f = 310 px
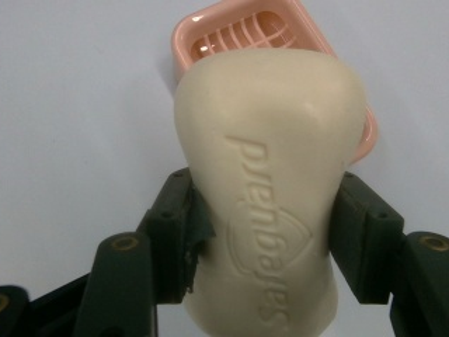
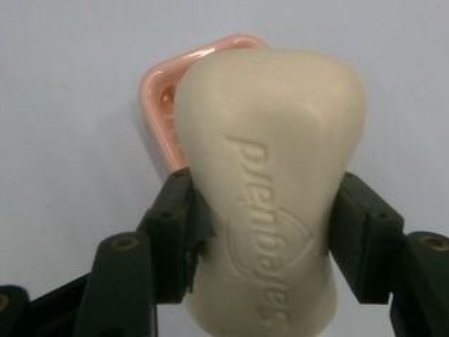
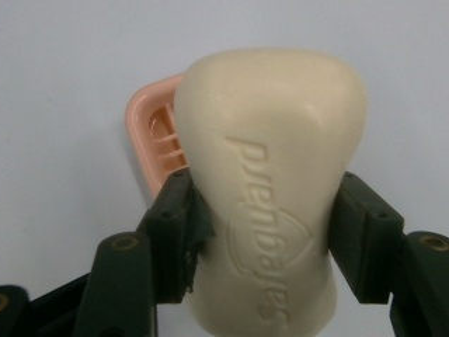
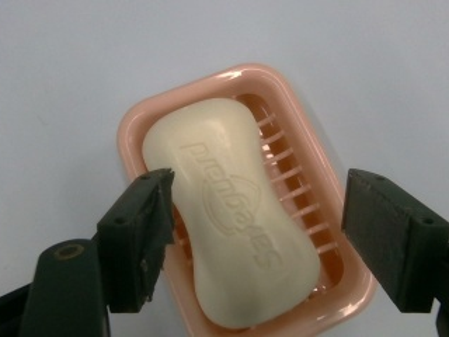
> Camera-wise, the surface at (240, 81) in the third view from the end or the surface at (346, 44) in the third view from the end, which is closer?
the surface at (240, 81) in the third view from the end
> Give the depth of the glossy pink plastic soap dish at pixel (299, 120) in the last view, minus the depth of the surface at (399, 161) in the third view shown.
-2.4 inches
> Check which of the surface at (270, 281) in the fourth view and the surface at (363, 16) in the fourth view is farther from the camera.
the surface at (363, 16) in the fourth view
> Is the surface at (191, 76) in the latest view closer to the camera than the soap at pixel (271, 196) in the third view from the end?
no
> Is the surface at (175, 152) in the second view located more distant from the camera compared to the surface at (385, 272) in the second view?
yes
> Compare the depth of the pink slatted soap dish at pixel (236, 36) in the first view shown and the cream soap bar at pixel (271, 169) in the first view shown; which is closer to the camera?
the cream soap bar
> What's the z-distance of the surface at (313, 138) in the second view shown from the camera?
2.9 inches
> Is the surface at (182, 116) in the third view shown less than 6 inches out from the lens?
yes
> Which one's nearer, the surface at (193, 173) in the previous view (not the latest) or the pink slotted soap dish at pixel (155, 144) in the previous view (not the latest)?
the surface at (193, 173) in the previous view (not the latest)
